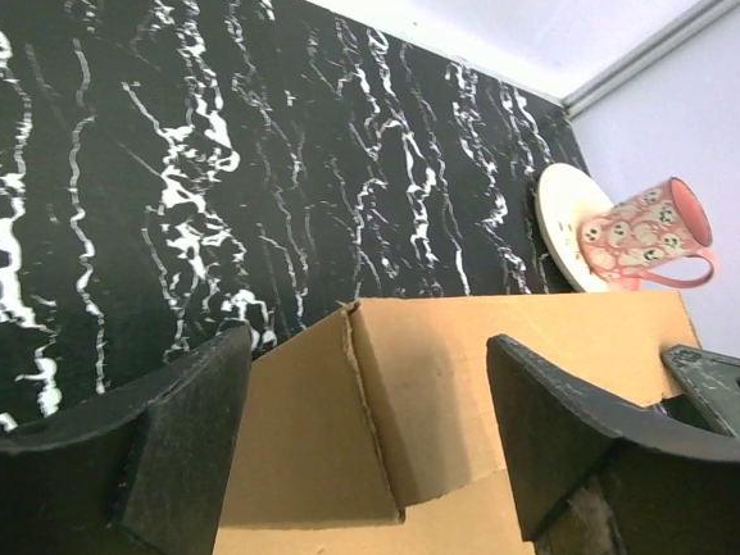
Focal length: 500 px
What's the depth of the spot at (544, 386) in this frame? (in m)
It's roughly 0.099 m from the lens.

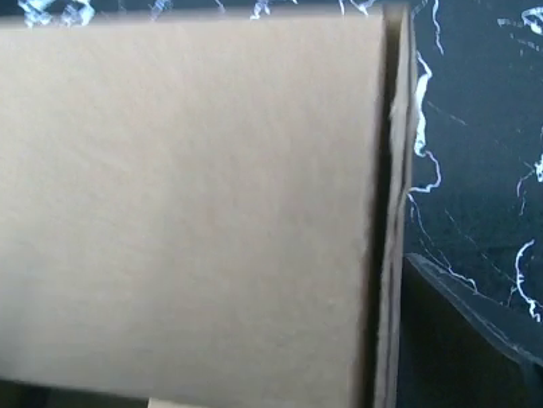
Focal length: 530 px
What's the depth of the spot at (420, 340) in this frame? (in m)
It's roughly 0.128 m from the lens.

